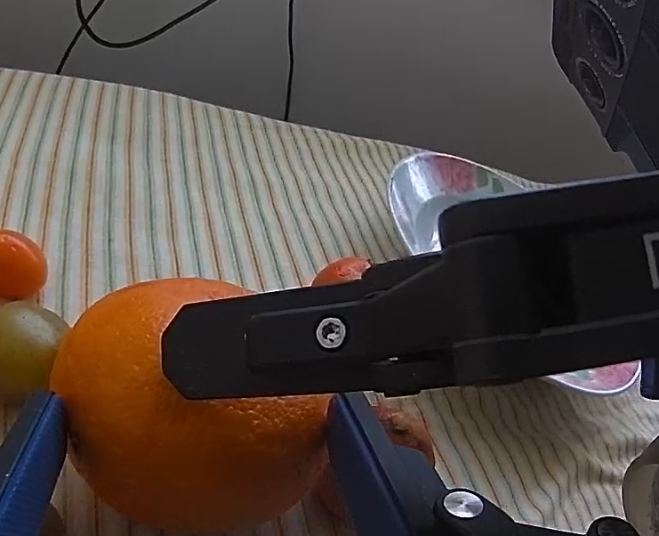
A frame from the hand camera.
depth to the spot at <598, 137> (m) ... 0.65
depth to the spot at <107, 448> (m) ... 0.10
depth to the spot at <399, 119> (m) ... 0.56
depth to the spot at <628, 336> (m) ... 0.05
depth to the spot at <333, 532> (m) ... 0.16
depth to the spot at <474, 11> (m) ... 0.49
